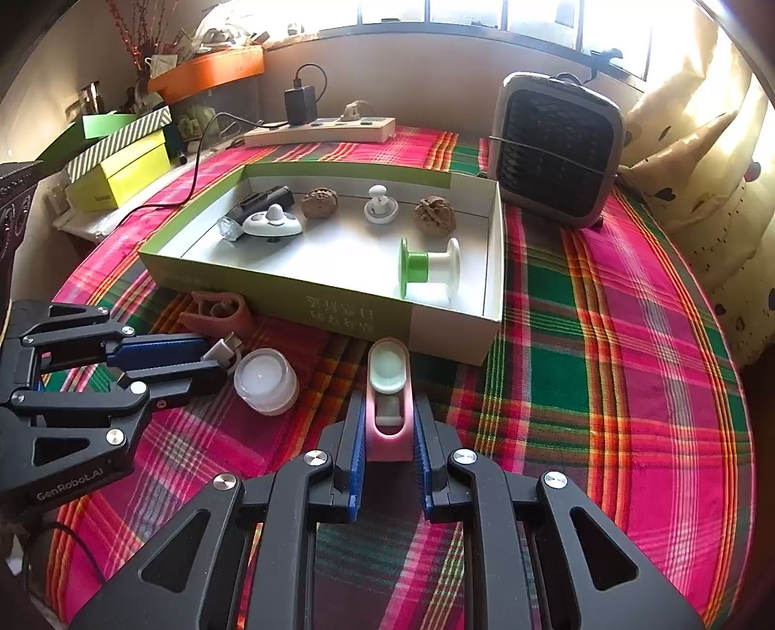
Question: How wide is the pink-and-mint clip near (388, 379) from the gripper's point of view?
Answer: 1.8 cm.

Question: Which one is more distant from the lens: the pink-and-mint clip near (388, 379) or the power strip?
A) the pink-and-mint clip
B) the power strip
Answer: B) the power strip

